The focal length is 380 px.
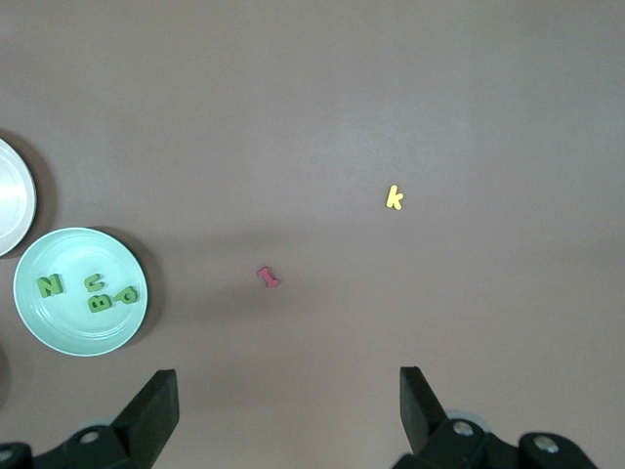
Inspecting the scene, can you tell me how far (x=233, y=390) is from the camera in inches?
24.07

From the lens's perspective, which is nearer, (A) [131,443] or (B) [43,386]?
(A) [131,443]

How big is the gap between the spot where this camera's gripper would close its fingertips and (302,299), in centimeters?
43.2

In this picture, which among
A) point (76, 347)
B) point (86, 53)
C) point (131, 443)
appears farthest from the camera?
point (76, 347)

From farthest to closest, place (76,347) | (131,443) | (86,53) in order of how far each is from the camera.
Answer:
(76,347), (86,53), (131,443)

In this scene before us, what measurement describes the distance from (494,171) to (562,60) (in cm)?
18.7

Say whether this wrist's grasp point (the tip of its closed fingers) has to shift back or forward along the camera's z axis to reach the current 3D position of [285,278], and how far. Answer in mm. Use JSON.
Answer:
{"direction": "forward", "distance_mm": 425}

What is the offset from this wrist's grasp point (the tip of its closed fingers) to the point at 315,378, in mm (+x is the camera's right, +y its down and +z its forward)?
(13, 171, 446)

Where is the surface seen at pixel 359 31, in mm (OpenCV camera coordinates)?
(66, -296, 544)

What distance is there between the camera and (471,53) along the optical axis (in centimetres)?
54.9

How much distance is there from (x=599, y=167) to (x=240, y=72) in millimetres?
560

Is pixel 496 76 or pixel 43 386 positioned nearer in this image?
pixel 496 76

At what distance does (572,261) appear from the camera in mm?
590

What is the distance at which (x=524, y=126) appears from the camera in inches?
22.17

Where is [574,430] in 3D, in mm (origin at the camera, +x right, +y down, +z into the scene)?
(436, 325, 627)

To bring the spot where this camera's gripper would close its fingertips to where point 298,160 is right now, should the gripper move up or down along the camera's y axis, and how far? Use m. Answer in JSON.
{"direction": "up", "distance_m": 0.173}

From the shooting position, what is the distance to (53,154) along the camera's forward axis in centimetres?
56.2

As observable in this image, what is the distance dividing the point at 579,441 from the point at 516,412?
122 millimetres

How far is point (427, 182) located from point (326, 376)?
346 mm

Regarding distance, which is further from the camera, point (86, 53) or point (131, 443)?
point (86, 53)

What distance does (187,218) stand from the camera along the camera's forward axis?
576mm

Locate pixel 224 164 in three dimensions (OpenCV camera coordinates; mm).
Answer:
(-135, -107, 566)

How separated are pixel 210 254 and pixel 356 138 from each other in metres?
0.28

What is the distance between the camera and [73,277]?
22.78 inches

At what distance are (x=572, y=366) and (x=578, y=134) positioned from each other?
1.220ft

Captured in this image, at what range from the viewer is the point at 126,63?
54.6cm

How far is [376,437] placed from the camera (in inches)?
24.59
